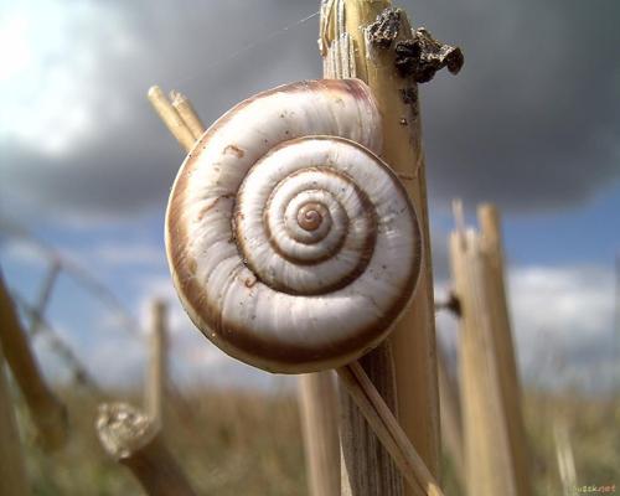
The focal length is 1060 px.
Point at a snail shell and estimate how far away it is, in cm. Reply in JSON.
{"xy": [293, 228], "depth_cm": 6.5}
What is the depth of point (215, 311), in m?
0.064
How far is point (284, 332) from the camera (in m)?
0.063
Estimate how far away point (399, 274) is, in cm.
6.3
